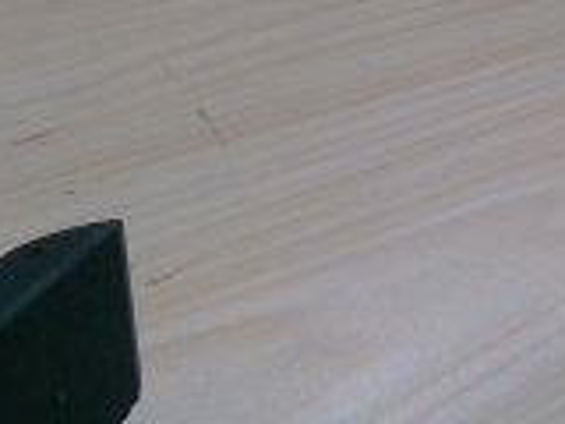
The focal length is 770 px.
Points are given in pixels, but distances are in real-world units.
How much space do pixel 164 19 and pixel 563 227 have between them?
152 mm

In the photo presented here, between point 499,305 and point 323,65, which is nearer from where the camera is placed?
point 499,305

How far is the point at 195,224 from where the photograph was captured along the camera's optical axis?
0.199 metres

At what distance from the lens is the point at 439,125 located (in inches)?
8.82

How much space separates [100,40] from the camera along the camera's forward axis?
26.0cm

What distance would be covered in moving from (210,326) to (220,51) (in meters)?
0.110

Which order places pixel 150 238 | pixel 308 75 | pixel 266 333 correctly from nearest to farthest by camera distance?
1. pixel 266 333
2. pixel 150 238
3. pixel 308 75

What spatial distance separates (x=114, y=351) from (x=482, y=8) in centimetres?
22.2

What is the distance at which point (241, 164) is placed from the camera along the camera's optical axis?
21.4 cm

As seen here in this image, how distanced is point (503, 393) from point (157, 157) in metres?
0.113

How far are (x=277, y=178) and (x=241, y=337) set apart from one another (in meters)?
0.052

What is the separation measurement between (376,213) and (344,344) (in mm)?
42

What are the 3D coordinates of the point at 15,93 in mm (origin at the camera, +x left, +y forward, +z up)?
(76, 241, 35)

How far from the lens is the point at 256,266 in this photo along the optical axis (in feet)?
0.617

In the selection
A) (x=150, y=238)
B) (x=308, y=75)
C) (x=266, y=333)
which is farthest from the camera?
(x=308, y=75)

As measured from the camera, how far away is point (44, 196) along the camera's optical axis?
0.684ft

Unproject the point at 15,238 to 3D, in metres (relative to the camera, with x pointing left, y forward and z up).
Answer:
(0.062, 0.198, -0.006)

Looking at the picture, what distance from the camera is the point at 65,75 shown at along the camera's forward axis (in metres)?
0.246

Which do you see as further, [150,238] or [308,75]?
[308,75]

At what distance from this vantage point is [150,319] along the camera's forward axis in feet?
0.586

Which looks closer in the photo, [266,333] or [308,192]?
[266,333]

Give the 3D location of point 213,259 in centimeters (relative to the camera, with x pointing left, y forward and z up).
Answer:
(1.5, 19.1, -1.1)

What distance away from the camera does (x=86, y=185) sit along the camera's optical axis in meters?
0.211
